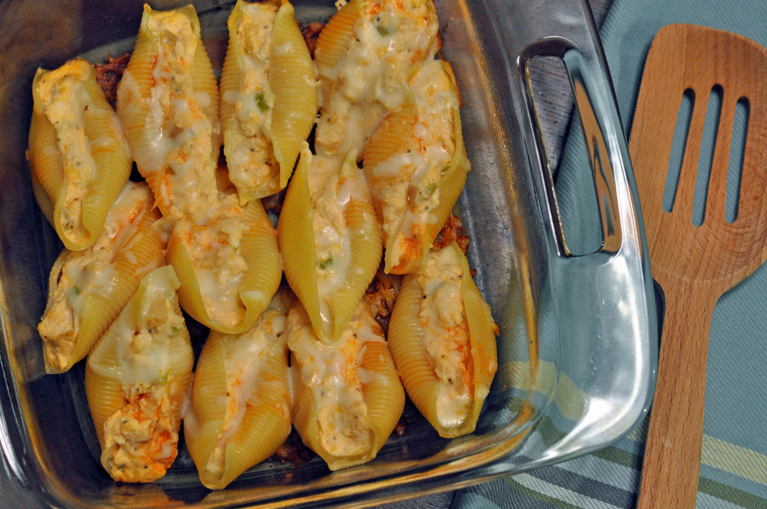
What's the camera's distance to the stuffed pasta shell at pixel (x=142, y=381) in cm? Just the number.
23.5

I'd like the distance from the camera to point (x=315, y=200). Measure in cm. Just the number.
24.5

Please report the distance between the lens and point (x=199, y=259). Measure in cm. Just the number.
24.1

